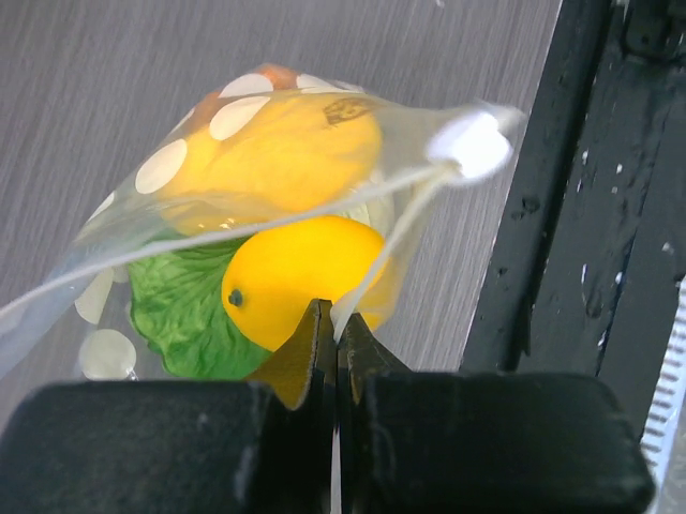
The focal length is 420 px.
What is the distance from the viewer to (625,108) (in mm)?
334

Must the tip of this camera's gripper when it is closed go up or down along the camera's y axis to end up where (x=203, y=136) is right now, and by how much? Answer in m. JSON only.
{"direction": "up", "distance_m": 0.072}

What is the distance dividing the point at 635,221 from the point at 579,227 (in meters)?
0.043

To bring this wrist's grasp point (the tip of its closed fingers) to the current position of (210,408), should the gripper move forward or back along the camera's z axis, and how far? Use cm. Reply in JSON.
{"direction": "back", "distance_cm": 11.7}

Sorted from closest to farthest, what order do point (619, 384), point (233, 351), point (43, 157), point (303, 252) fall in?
point (303, 252), point (233, 351), point (619, 384), point (43, 157)

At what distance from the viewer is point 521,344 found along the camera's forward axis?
0.327m

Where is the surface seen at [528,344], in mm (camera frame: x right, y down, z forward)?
(141, 65, 319)

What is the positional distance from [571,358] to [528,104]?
20.4 cm

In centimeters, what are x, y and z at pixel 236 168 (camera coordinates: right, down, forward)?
(-4.4, -3.7, 17.1)

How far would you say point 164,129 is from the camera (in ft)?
1.120

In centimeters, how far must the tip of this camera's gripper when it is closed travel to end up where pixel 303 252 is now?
3.2

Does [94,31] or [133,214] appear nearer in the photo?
[133,214]

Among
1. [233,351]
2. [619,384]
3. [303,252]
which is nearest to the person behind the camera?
[303,252]

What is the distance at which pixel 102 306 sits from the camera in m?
0.321

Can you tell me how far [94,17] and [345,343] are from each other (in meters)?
0.393

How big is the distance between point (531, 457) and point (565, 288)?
1.101 ft

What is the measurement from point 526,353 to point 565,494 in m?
0.321

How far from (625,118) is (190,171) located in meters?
0.338

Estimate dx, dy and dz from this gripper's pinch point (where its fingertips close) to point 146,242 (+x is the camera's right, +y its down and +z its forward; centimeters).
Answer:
(-7.7, -2.5, 2.1)

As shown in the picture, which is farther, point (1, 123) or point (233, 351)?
point (1, 123)

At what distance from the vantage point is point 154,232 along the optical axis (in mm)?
170

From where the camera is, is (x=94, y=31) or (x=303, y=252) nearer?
(x=303, y=252)

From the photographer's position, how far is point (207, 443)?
0.031m

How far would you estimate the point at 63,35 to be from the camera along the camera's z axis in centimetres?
34.8

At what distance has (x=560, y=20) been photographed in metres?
0.346

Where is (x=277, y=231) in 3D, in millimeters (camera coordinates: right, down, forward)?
(-27, -11, 172)

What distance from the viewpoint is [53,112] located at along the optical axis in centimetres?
34.4
